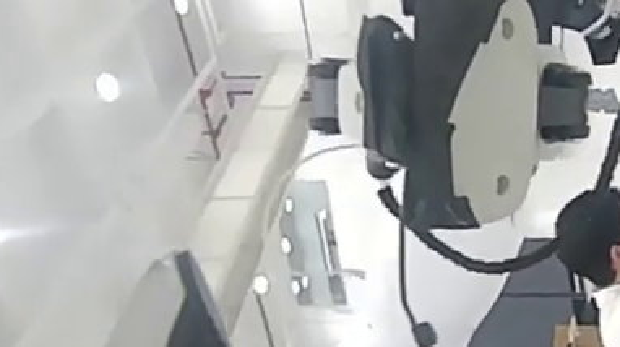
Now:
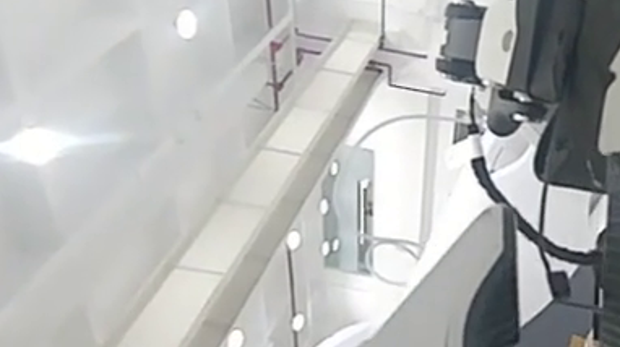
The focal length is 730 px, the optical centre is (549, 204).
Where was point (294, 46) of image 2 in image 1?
[224, 89]
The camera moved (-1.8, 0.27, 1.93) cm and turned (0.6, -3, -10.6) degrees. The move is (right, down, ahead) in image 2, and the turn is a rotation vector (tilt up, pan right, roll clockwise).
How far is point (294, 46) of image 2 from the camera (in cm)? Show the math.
Same point in image 1: (224, 89)
Lens distortion: small
Without the rotation = (224, 89) rotated by (-0.6, 3, 10.6) degrees = (294, 46)
Parallax in x = 294 − 294 = 0 px, too small to triangulate
Depth by eye ≈ 701.5 cm
